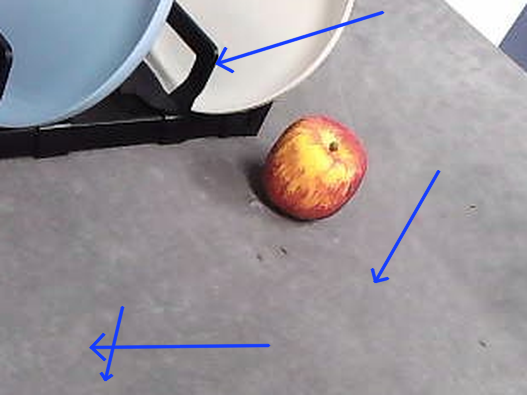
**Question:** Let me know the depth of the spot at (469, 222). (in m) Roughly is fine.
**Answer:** around 0.70 metres

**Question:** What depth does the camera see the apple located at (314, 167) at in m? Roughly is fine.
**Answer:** around 0.55 metres

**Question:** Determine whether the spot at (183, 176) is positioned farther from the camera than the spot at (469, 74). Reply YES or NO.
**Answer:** NO

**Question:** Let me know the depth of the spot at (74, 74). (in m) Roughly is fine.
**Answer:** around 0.47 metres

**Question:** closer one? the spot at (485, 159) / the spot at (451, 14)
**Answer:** the spot at (485, 159)

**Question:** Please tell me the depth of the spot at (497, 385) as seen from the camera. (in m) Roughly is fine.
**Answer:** around 0.54 metres

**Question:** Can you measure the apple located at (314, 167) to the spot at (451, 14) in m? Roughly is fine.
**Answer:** around 0.64 metres

